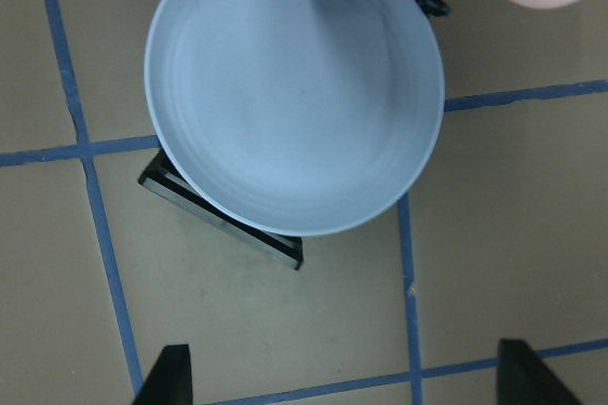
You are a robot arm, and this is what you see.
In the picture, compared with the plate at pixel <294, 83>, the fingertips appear lower.
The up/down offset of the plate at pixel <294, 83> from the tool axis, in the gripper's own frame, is 100 millimetres up.
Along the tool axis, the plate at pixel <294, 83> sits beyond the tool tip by 216 millimetres.
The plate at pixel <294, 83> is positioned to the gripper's left.
